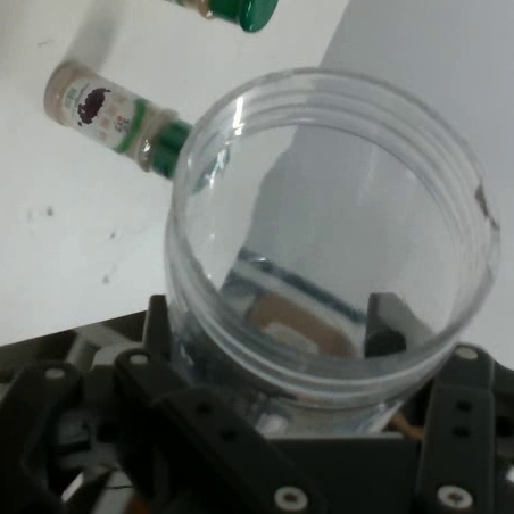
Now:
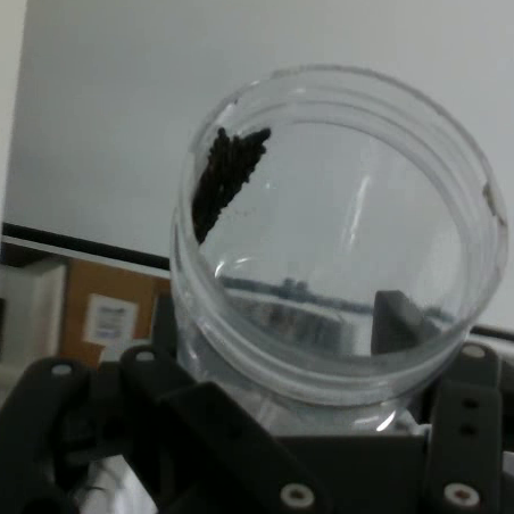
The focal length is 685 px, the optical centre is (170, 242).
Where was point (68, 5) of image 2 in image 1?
[355, 43]
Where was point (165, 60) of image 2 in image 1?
[439, 119]
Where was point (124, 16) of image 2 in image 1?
[410, 66]
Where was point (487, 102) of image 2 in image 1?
out of view
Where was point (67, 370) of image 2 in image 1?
on the gripper
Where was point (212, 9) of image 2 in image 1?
[508, 79]
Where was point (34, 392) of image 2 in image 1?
on the gripper
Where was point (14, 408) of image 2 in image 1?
on the gripper
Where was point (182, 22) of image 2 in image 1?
[471, 84]
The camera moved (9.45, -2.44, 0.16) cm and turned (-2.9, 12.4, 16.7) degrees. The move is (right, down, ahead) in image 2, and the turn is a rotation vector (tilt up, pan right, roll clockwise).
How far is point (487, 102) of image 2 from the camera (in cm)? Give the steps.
Same point in image 1: out of view, so can't triangulate
Depth by eye ≈ 89.9 cm
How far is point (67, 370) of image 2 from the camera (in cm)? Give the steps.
Same point in image 1: it moves with the camera, so can't triangulate
Depth by eye ≈ 14.0 cm
